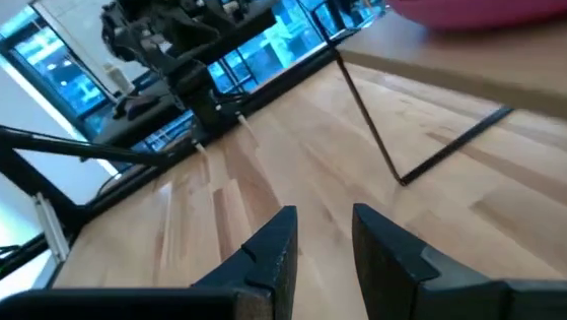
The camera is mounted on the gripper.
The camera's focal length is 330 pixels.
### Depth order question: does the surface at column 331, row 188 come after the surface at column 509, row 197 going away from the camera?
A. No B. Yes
B.

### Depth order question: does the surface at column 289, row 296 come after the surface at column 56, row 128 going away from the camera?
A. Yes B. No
B.

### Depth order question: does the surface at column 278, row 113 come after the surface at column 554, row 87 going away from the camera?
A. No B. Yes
B.

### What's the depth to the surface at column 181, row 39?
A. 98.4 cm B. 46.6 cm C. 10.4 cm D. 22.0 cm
B.

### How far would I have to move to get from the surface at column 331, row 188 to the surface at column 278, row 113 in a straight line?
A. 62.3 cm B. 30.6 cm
B.

